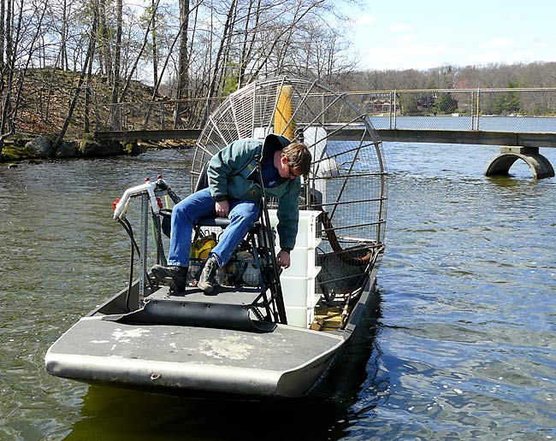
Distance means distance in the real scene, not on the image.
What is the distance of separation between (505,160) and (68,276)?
673 inches

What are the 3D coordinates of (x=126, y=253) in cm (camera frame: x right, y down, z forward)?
(-227, 49, 1136)

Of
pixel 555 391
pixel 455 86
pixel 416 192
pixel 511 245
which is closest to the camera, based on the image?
pixel 555 391

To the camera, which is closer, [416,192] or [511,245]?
[511,245]

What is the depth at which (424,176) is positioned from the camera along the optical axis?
2398 centimetres

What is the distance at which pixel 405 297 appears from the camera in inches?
364

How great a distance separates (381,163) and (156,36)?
26243mm

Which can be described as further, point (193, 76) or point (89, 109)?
point (193, 76)

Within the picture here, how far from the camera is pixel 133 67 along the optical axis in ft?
104

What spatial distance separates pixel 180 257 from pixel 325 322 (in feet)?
6.69

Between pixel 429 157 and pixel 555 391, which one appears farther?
pixel 429 157

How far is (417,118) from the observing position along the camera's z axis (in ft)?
87.6

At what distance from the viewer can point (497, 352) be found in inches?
284

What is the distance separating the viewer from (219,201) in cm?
573

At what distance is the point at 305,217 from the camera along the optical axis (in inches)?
252

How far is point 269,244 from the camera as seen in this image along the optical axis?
18.9 feet

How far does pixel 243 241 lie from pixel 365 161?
13.7 ft

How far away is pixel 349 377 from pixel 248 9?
26.9 meters

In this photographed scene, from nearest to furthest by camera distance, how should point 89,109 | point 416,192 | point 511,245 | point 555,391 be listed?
point 555,391, point 511,245, point 416,192, point 89,109

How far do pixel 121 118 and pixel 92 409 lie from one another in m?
25.7

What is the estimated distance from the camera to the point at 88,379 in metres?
4.78

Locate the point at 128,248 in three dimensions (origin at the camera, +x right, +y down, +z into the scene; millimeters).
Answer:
(-2297, 428, 11688)

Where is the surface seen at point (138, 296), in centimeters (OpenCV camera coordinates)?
(-124, 67, 675)
